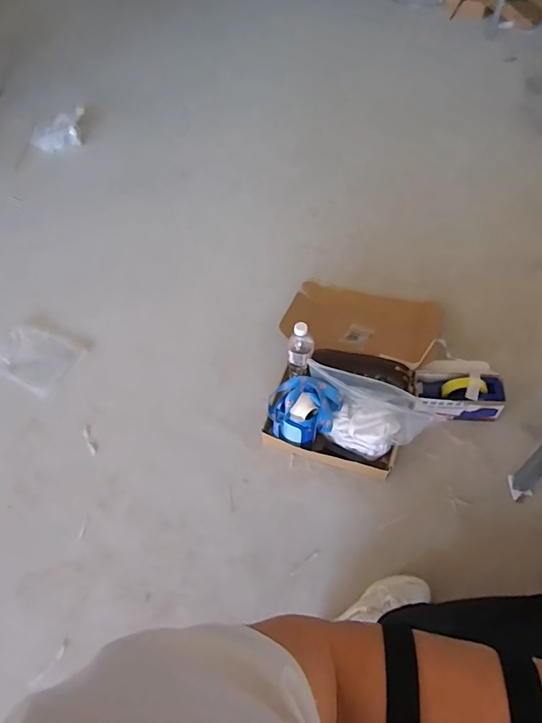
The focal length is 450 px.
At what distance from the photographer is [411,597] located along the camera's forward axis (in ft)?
2.799

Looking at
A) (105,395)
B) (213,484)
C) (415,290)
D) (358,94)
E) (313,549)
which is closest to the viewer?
(313,549)

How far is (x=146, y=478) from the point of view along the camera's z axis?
3.578ft

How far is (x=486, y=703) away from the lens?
0.955ft

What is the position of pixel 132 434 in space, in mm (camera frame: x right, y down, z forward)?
(-359, 188, 1159)

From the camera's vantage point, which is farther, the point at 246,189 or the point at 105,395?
the point at 246,189

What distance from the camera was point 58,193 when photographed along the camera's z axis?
1.875 m

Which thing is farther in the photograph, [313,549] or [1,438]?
[1,438]

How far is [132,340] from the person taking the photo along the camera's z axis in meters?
1.381

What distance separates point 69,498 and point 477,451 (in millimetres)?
994

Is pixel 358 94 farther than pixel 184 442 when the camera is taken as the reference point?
Yes

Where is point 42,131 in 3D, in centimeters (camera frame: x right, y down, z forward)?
(-100.7, -101.0, 192.8)

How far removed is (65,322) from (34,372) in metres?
0.214

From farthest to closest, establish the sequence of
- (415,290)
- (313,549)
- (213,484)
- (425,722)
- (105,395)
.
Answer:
(415,290)
(105,395)
(213,484)
(313,549)
(425,722)

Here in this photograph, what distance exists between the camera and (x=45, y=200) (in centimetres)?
186.3

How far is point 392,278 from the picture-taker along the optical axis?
153.1 cm

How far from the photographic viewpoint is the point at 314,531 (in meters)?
1.000

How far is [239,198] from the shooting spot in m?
1.707

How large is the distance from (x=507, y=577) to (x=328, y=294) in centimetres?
81.3

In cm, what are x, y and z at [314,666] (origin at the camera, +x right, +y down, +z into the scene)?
(2.9, 20.7, 30.8)

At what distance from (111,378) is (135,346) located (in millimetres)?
145

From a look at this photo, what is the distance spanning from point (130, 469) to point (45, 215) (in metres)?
1.264

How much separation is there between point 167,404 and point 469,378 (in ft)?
2.511
